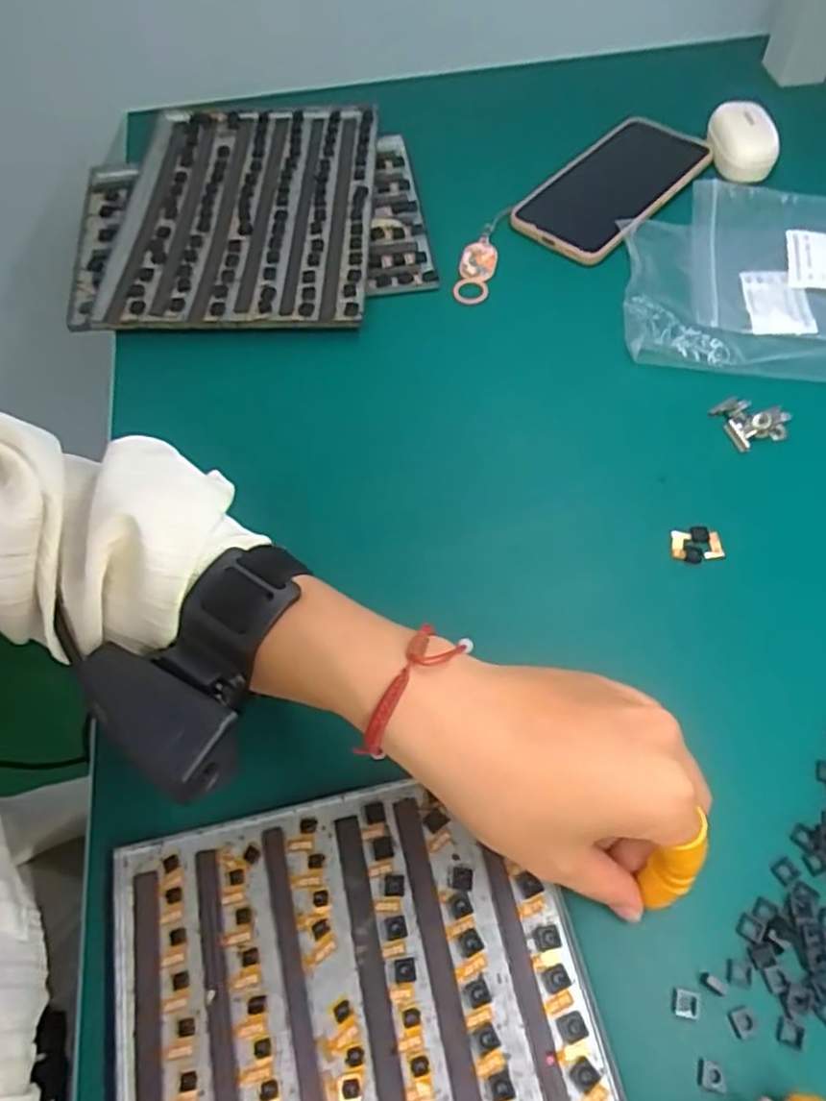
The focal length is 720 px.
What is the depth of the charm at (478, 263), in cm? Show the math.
Opposite edges: (501, 211), (478, 305)
Real size ≈ 6.6 cm
Apparent size = √((501 − 478)² + (305 − 211)²) = 97 px
Depth = focal length × real size ÷ apparent size = 720 × 6.6 ÷ 97 = 49.0 cm
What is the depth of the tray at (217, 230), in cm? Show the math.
Opposite edges: (114, 237), (369, 237)
Real size ≈ 18.8 cm
Apparent size = 369 − 114 = 255 px
Depth = focal length × real size ÷ apparent size = 720 × 18.8 ÷ 255 = 53.1 cm
